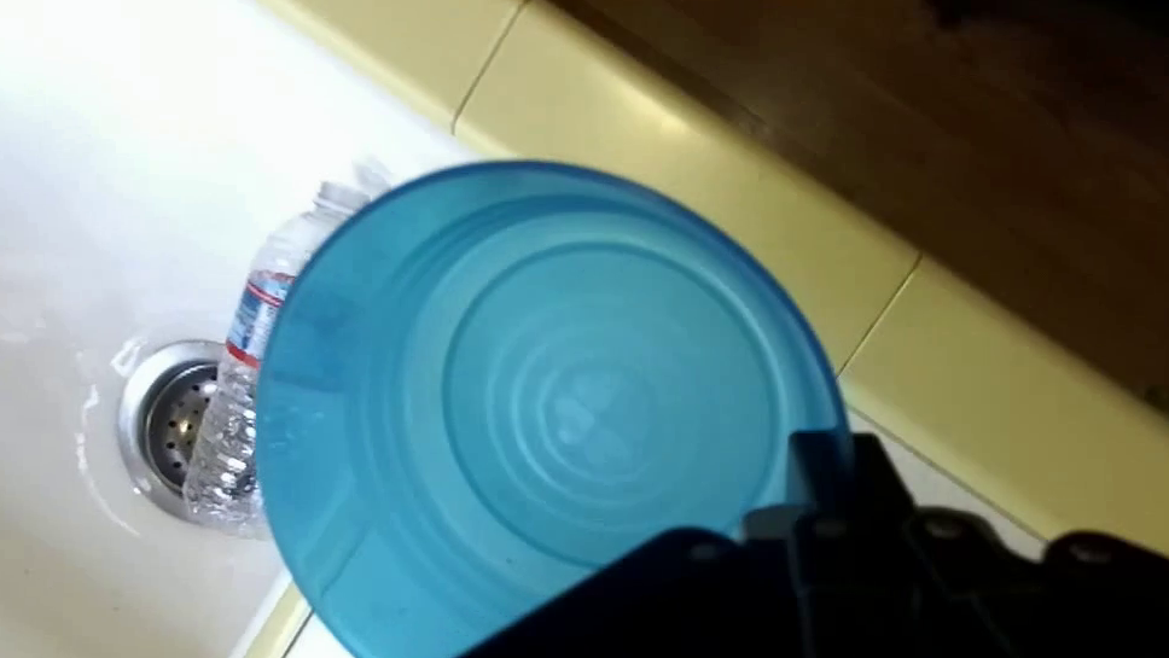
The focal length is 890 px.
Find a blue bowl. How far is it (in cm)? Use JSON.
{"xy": [546, 374], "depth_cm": 19.6}
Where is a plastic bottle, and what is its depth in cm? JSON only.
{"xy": [224, 501], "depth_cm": 47.1}
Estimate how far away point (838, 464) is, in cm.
15.3
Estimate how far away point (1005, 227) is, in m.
1.12
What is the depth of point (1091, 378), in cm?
28.6
